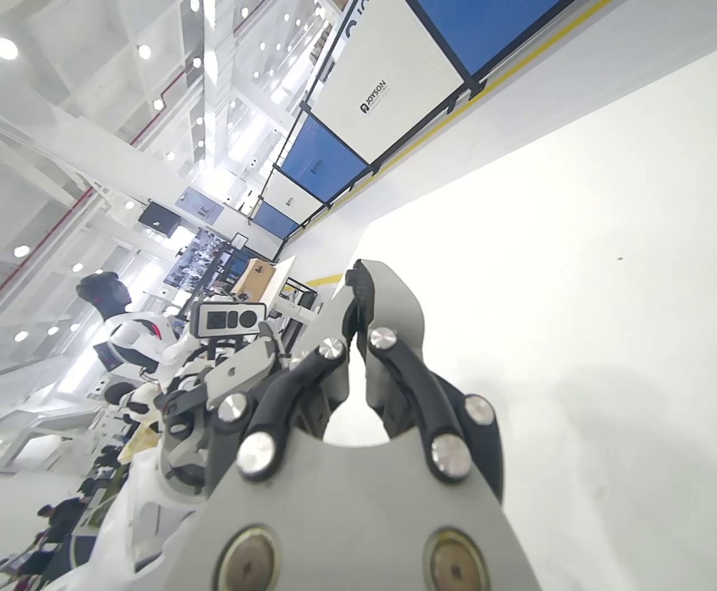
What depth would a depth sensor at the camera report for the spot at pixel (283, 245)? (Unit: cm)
538.4
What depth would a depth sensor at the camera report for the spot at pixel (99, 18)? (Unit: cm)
273.4
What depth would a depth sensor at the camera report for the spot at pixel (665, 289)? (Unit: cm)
18.5
